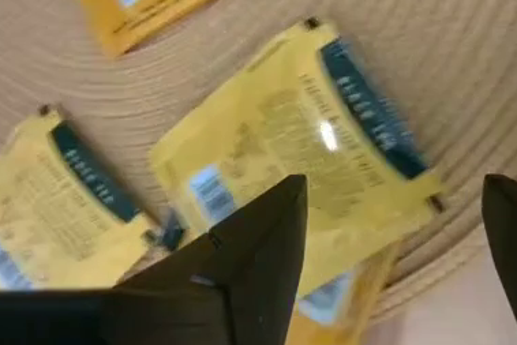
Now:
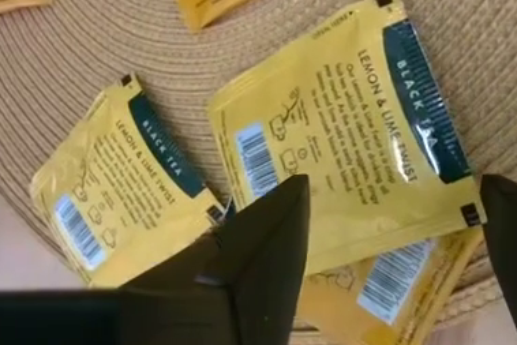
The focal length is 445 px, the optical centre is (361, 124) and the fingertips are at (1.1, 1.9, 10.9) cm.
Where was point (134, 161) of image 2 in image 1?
[60, 193]
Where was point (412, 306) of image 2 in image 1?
[348, 305]
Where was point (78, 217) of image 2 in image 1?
[4, 255]
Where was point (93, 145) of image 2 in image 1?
[14, 180]
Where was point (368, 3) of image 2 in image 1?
[298, 28]
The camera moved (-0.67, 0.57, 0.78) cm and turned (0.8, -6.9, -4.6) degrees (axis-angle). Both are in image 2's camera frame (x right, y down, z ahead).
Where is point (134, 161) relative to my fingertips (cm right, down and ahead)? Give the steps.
Match in image 1: (60, 193)
Lens distortion: small
With the camera's turn undone = (60, 193) rotated by (-0.8, 6.9, 4.6) degrees = (128, 174)
Parallax in y = 174 − 161 = 13 px
Pixels from centre = 174 − 124 = 50 px
Depth = (focal length × move down − pixels from centre × move ahead) ÷ parallax = (445 × 0.57 − 50 × 0.78) ÷ 13 = (253.65 − 39) ÷ 13 = 214.65 ÷ 13 = 16.5 cm
Right of the camera = (x − centre x) × depth ÷ focal length = (134 − 361) × 16.5 ÷ 445 = -8.4 cm
Down from the camera = (y − centre y) × depth ÷ focal length = (161 − 124) × 16.5 ÷ 445 = 1.4 cm
From the fingertips = (right, down, depth) − fingertips = (-8.4, 1.4, 16.5) − (1.1, 1.9, 10.9) = (-9.5, -0.5, 5.6) cm
Is that point where the fingertips would close? no
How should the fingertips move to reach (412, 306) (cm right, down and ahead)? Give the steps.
Match in image 1: (348, 305)
Lens distortion: small
With the camera's turn undone = (348, 305) rotated by (-0.8, 6.9, 4.6) degrees = (387, 313)
Parallax in x = 387 − 412 = -25 px
Pixels from centre = 387 − 361 = 26 px
Depth = (focal length × move right − pixels from centre × move ahead) ÷ parallax = (445 × (-0.67) − 26 × 0.78) ÷ (-25) = (-298.15 − 20.28) ÷ (-25) = -318.43 ÷ (-25) = 12.7 cm
Right of the camera = (x − centre x) × depth ÷ focal length = (412 − 361) × 12.7 ÷ 445 = 1.5 cm
Down from the camera = (y − centre y) × depth ÷ focal length = (306 − 124) × 12.7 ÷ 445 = 5.2 cm
From the fingertips = (right, down, depth) − fingertips = (1.5, 5.2, 12.7) − (1.1, 1.9, 10.9) = (0.4, 3.3, 1.8) cm
Is that point where the fingertips would close? no
